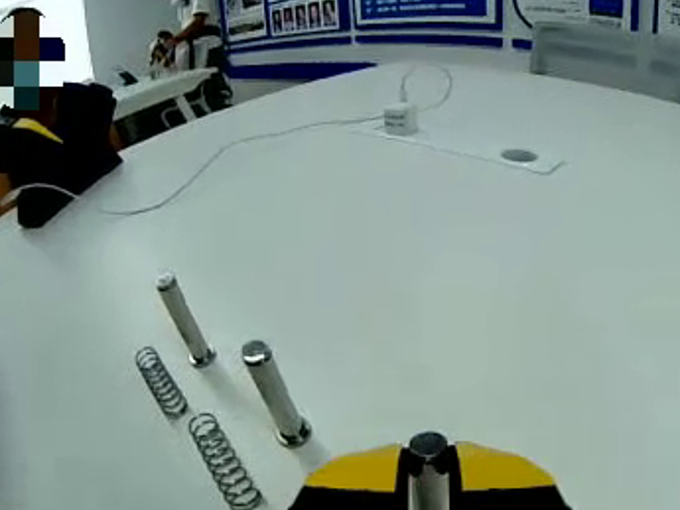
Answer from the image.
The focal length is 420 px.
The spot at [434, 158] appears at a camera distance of 44.6 cm.
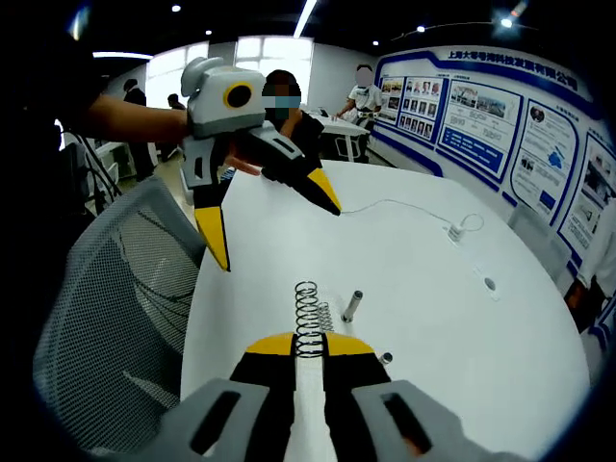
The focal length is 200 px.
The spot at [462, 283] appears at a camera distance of 32.9 cm.
